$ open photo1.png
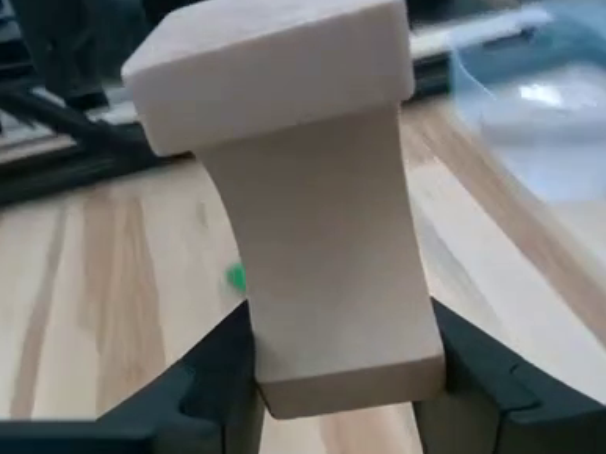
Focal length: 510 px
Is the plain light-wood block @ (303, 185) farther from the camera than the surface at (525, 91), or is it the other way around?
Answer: The surface at (525, 91)
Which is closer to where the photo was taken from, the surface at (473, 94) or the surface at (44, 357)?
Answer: The surface at (44, 357)
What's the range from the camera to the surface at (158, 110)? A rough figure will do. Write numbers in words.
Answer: Sixty-eight millimetres
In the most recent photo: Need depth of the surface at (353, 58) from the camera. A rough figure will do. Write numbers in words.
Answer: Sixty-six millimetres
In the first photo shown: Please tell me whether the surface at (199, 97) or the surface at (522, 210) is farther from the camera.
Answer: The surface at (522, 210)
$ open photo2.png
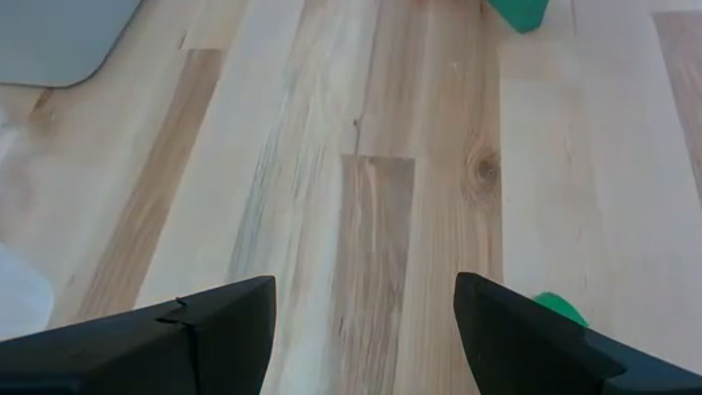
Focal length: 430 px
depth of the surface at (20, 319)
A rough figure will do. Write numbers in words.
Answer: Two hundred four millimetres
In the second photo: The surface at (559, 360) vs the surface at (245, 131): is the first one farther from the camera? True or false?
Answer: False
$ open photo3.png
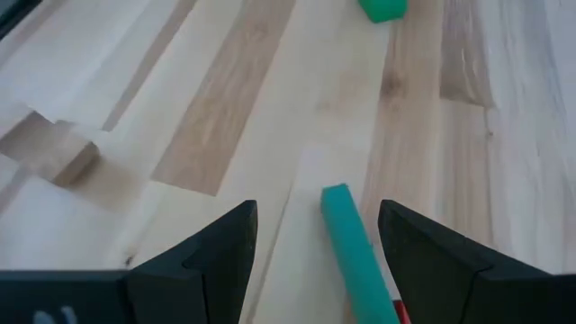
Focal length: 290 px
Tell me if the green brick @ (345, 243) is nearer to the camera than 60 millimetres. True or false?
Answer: False
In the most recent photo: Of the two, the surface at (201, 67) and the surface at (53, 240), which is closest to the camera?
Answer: The surface at (53, 240)
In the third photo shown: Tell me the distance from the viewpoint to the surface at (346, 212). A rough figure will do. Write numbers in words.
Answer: One hundred fifty millimetres
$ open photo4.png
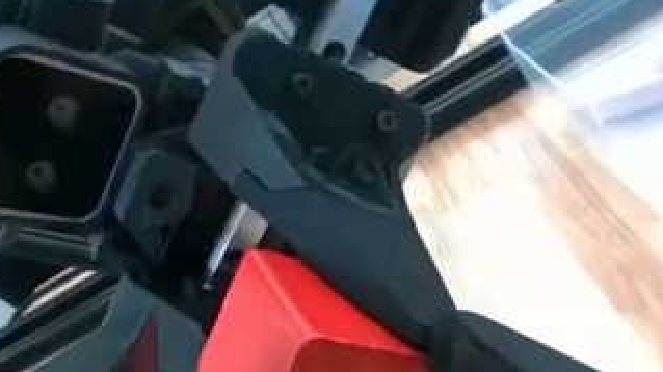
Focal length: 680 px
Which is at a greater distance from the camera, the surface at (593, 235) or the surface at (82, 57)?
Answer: The surface at (593, 235)
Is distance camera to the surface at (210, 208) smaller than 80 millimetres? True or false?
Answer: False
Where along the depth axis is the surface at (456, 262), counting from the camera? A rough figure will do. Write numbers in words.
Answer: Three hundred ninety-four millimetres
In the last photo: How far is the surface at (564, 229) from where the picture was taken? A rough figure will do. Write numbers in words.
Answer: Three hundred seventy-one millimetres
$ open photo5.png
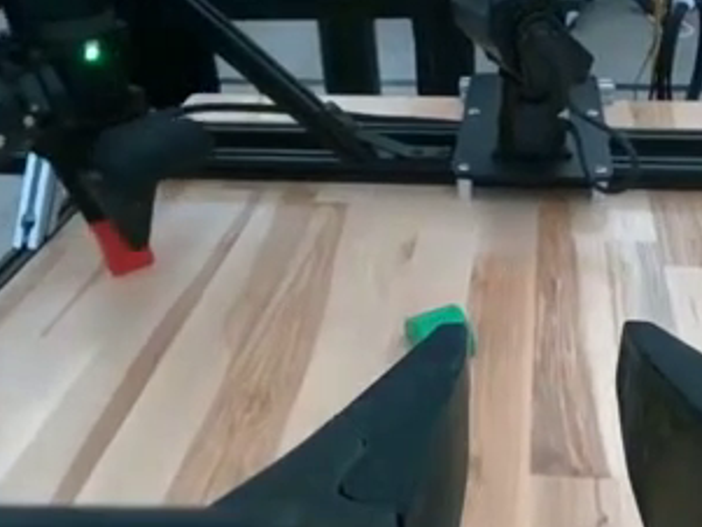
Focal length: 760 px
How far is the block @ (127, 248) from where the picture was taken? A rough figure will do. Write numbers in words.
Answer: Five hundred forty-eight millimetres
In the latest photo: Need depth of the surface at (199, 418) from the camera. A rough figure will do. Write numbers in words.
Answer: Four hundred thirty-four millimetres
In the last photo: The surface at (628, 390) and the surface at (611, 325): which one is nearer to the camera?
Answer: The surface at (628, 390)
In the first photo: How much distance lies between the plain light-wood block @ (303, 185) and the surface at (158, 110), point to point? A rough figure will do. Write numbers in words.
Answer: Twenty-five millimetres
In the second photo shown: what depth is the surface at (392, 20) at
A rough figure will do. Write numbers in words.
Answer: Two hundred ninety-seven millimetres
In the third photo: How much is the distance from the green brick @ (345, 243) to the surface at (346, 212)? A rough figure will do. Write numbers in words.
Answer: Sixteen millimetres
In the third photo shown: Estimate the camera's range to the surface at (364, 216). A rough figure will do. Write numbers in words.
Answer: One hundred seventy-three millimetres
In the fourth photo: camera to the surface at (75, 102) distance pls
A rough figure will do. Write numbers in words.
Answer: One hundred seventy millimetres
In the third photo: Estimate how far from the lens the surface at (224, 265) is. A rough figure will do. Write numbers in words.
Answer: Sixty-nine millimetres
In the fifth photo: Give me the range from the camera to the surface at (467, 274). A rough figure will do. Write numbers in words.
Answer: Five hundred fourteen millimetres
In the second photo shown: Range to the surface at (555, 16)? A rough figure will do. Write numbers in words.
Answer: Two hundred eighty-four millimetres
